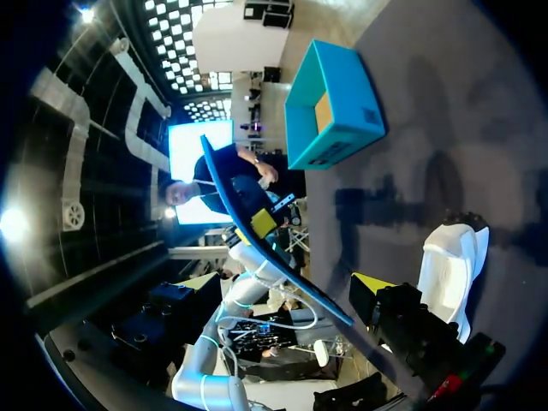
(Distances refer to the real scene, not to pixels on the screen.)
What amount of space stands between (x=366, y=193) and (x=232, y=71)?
20.943 feet

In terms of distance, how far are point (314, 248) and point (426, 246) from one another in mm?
698

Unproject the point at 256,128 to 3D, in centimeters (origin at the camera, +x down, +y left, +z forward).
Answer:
(-305.2, 110.2, 619.6)

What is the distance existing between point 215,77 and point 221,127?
5623 mm

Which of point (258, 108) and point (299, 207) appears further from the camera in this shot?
point (258, 108)

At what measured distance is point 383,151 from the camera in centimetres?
36.1

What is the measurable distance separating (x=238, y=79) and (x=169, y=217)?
19.070ft

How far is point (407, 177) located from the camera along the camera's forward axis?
302 millimetres

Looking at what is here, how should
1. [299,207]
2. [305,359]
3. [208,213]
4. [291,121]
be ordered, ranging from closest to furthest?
[291,121], [208,213], [305,359], [299,207]

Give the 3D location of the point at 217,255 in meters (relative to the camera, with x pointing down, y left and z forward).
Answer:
(1.713, 2.591, 6.390)

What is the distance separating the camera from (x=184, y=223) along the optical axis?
1.690m

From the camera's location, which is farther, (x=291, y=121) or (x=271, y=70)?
(x=271, y=70)

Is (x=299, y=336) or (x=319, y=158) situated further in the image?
(x=299, y=336)

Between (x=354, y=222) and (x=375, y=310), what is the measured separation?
46.4 cm

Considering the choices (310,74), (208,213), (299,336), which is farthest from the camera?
(208,213)

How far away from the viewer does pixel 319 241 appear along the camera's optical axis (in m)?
0.784

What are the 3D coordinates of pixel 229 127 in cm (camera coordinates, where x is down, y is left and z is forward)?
(-74.8, 51.0, 143.9)

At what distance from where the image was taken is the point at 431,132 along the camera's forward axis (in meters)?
0.219

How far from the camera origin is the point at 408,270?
29.9 centimetres

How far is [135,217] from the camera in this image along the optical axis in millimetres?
4016

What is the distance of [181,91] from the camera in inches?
194.96

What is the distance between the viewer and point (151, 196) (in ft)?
15.851

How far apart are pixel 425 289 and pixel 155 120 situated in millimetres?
7207
